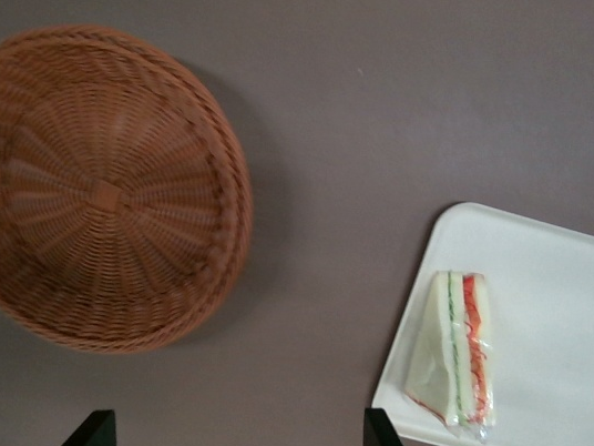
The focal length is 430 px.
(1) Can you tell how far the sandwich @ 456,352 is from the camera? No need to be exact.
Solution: 39 centimetres.
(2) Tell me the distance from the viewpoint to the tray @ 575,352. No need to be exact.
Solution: 44 centimetres.
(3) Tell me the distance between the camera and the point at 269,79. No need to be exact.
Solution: 41 centimetres.
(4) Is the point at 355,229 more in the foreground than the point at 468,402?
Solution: No.
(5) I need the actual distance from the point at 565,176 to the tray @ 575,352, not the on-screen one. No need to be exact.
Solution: 19 centimetres.
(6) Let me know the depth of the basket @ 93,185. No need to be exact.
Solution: 42 centimetres.
